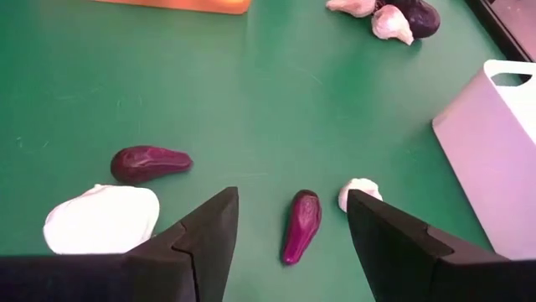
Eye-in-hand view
The horizontal offset in the image from the tool tip to the small eggplant @ x=301, y=225 is 0.014 meters right.
The left/right gap between the gripper fingers and the large garlic bulb @ x=100, y=220 measures 0.108 meters left.
The approach-axis offset between the TCP and the small eggplant @ x=301, y=225 is 0.075 meters.
In the wrist camera image, pointing straight at the large garlic bulb @ x=100, y=220 requires the gripper to move down.
The estimated depth of the large garlic bulb @ x=100, y=220 from the camera is 0.157 meters.
